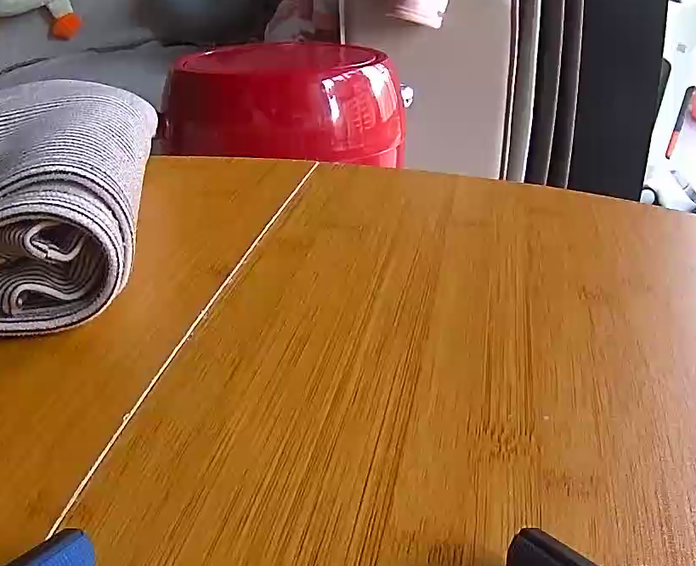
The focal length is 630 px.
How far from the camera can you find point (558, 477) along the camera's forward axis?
17.8 centimetres

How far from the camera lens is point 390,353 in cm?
23.1

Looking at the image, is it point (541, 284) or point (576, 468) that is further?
point (541, 284)

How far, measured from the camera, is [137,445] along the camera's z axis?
186mm

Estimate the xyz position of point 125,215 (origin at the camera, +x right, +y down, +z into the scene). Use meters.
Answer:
(-0.087, -0.029, 0.241)

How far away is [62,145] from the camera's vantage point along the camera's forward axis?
0.24 m

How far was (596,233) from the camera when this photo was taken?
0.33m

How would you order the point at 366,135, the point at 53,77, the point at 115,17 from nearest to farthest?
the point at 366,135 < the point at 53,77 < the point at 115,17

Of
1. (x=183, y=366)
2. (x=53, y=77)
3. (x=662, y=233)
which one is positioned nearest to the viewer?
(x=183, y=366)

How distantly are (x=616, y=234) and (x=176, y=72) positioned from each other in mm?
454

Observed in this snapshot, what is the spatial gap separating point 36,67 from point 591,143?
1.27 meters

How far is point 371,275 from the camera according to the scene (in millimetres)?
281

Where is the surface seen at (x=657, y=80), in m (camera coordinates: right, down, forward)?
(0.708, -0.488, 1.290)

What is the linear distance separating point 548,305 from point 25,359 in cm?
21.6

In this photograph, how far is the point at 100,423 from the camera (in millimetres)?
195

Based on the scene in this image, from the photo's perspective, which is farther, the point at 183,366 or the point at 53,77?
the point at 53,77

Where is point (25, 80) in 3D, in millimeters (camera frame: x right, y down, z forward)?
(-683, -469, 1214)

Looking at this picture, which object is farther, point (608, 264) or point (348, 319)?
point (608, 264)

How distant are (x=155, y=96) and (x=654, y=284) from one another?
859 mm

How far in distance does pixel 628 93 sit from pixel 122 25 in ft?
3.93

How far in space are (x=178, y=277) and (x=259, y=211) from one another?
7.7 centimetres

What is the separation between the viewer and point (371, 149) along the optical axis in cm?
61.8

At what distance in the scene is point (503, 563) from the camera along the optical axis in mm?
151
